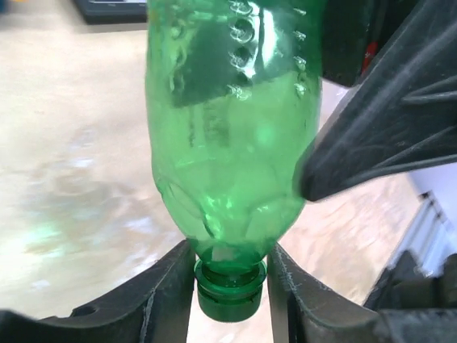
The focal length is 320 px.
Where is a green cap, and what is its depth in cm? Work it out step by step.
Position in the image: (227, 304)
Edges: (198, 290), (262, 292)
Size in the image = √((262 − 198)² + (292 − 290)²) = 64 px
Actual size ≈ 2.6 cm
Distance = focal length × actual size ÷ size in the image = 320 × 2.6 ÷ 64 = 13.0 cm
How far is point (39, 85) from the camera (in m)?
0.26
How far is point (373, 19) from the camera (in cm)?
13.2
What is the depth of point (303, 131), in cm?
10.0
